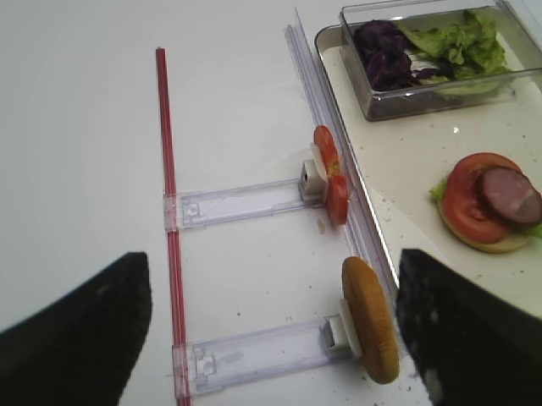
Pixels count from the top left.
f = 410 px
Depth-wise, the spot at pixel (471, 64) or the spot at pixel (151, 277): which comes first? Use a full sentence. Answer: From the camera's viewpoint, the closer of the spot at pixel (471, 64) and the spot at pixel (151, 277) is the spot at pixel (151, 277).
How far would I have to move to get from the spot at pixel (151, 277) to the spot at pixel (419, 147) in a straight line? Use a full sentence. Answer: From the spot at pixel (151, 277) to the spot at pixel (419, 147) it is 11.7 inches.
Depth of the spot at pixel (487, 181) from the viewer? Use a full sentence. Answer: Measured from the camera, the spot at pixel (487, 181) is 14.6 inches away.
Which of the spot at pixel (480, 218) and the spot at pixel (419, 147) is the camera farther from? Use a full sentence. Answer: Of the spot at pixel (480, 218) and the spot at pixel (419, 147), the more distant from the viewpoint is the spot at pixel (419, 147).
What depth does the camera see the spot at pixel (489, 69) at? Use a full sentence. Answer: The spot at pixel (489, 69) has a depth from the camera of 18.5 inches.
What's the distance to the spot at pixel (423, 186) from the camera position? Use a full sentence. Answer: Judging by eye, the spot at pixel (423, 186) is 16.3 inches from the camera.
